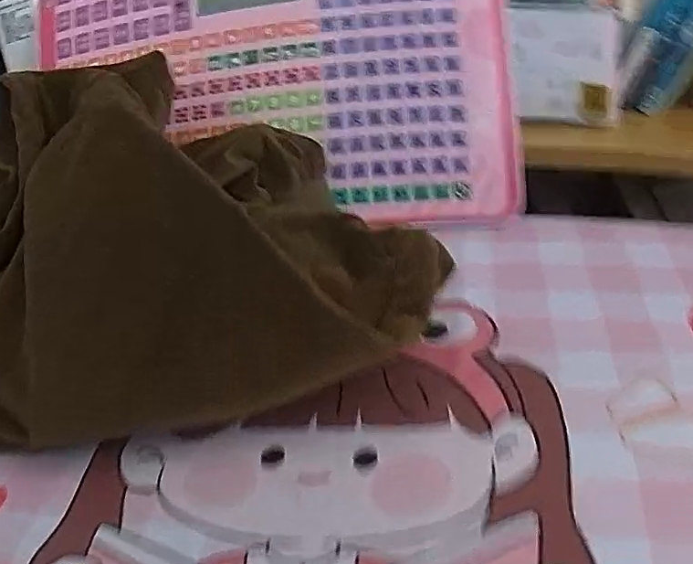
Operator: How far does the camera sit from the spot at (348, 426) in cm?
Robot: 27.1
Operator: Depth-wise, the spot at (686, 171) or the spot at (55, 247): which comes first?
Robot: spot at (55, 247)
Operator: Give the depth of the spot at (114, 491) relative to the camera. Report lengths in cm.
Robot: 25.3
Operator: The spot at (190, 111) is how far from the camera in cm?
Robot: 42.2
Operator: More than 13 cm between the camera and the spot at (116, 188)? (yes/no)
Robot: Yes.
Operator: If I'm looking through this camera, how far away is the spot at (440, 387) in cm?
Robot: 28.6
